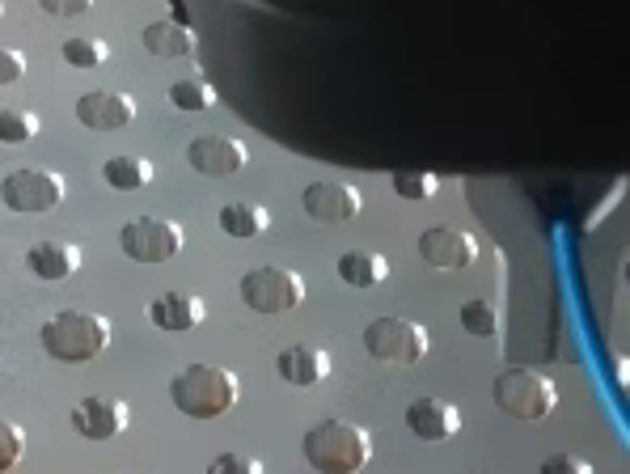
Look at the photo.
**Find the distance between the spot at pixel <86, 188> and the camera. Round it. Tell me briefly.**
It's about 20 centimeters away.

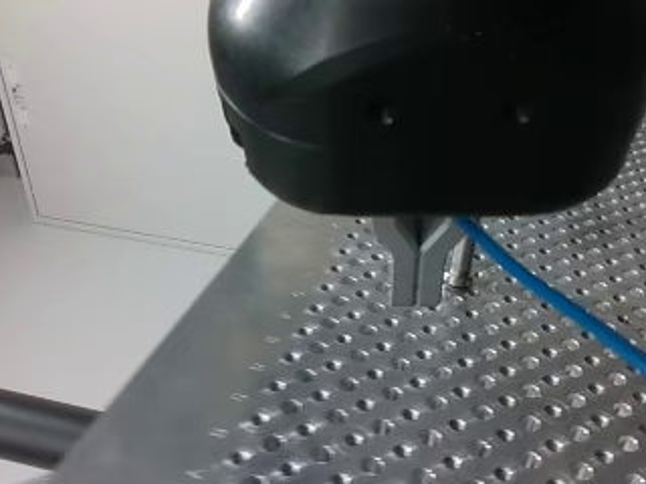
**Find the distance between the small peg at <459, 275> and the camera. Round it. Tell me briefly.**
It's about 34 centimeters away.

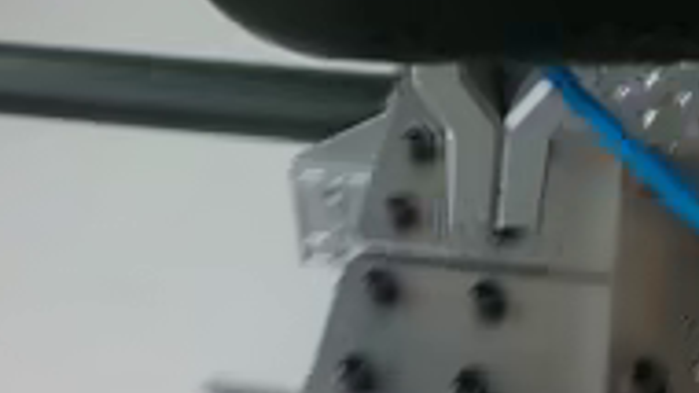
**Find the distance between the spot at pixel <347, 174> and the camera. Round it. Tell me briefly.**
It's about 36 centimeters away.

